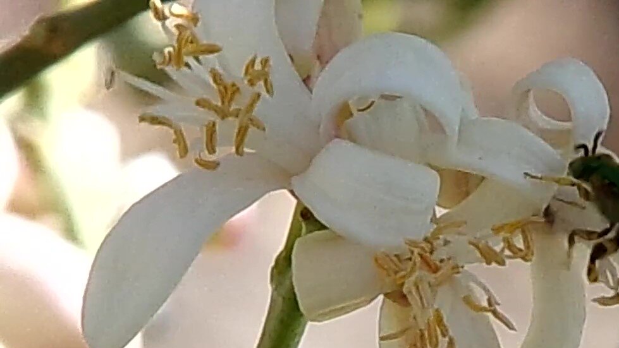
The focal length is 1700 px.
The range from the camera to the white petal located at (164, 246) is 8.7 centimeters.
Seen from the camera, the surface at (38, 333) lies at a depth of 11.7 centimeters.
The z-distance from the camera to the surface at (420, 122) is 8.8 centimeters.
The depth of the surface at (340, 3) is 9.3 centimeters.
The camera is separated from the surface at (420, 231) by 8.5 centimeters.
The actual distance between the surface at (340, 3) and the white petal located at (164, 246) is close to 1.7 centimeters.
The segment joining the surface at (38, 333) and the surface at (420, 231) has a length of 4.2 centimeters.
